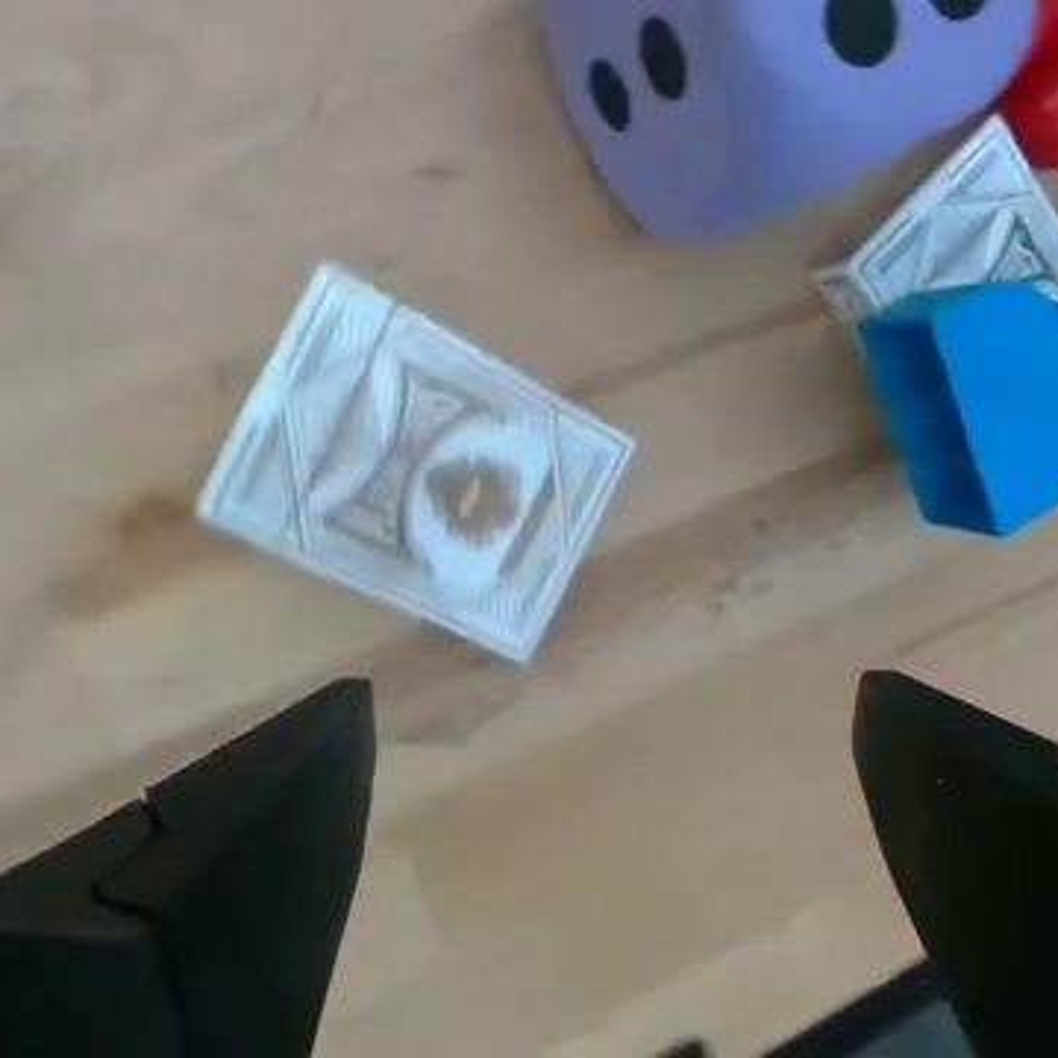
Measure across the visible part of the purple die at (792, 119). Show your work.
Actual span ≈ 9.0 cm
Edges: (571, 119), (962, 119)
Span in the image = 962 − 571 = 391 px
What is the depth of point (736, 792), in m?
0.292
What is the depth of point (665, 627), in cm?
27.7
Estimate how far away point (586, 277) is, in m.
0.255
